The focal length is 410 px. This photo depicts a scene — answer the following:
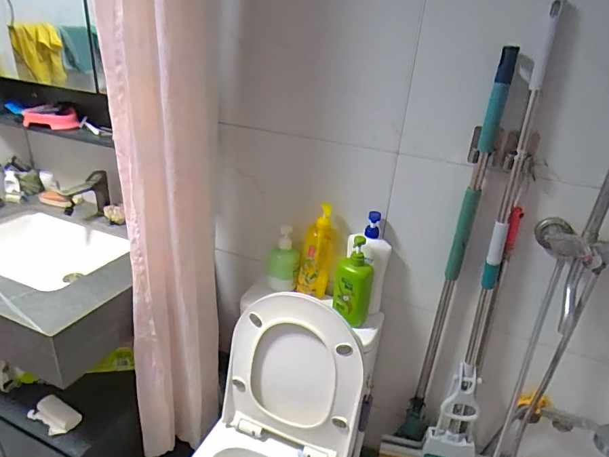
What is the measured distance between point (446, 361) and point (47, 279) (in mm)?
1244

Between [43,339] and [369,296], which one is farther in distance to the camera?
[369,296]

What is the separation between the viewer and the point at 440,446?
3.717ft

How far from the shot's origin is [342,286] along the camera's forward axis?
1.012 metres

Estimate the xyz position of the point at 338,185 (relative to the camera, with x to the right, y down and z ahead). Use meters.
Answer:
(0.095, -0.119, 1.127)

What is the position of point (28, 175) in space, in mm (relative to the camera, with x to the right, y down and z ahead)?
(-1015, -193, 1497)

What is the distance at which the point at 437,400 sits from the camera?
110.5 cm

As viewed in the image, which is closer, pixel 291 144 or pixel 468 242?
pixel 468 242

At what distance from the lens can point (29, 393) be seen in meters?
1.132

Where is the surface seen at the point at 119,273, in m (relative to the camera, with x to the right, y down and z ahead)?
(-0.457, 0.111, 1.005)

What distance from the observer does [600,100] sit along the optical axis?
0.807 metres

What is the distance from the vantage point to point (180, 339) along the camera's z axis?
1094mm

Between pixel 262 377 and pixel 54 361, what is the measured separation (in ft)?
1.584

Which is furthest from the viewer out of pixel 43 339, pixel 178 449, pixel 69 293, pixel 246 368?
pixel 178 449

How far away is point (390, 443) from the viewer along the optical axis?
3.829 feet

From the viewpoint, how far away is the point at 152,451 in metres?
1.194

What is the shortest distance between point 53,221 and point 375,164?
42.42 inches

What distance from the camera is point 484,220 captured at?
0.948 m

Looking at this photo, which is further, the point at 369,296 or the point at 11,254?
the point at 11,254

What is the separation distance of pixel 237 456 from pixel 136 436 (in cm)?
30.8

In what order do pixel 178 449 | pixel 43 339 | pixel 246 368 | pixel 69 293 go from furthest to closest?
pixel 178 449 → pixel 246 368 → pixel 69 293 → pixel 43 339

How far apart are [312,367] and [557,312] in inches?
22.96

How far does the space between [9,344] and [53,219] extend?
56.8 centimetres
